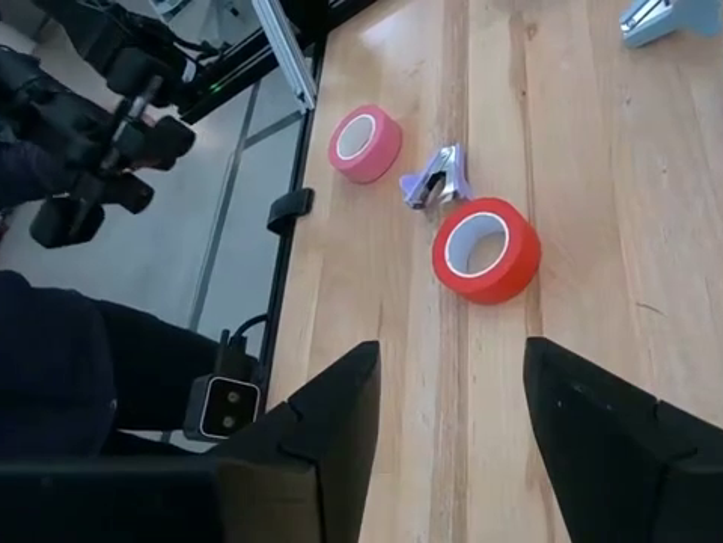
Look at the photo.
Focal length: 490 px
measured distance the surface at (270, 317) to the surface at (681, 427) (centimetres): 39
measured distance the surface at (652, 510) to the surface at (318, 370) (centimetres): 32
measured distance the surface at (428, 153) to the surface at (365, 181) (centimetres): 6
range to the surface at (30, 112) (centimetres): 39
deeper of the surface at (681, 427) and the surface at (318, 370): surface at (318, 370)
